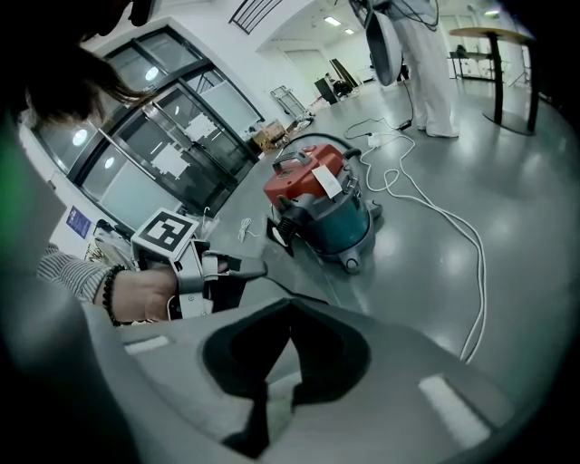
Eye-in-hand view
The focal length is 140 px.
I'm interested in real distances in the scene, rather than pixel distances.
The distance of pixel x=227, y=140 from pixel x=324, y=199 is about 301 cm.
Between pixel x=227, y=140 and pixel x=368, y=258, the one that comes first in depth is pixel x=368, y=258.
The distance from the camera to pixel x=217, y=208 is 246 cm.
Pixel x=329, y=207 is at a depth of 35 cm.
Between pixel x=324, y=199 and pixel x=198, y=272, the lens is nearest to pixel x=198, y=272.
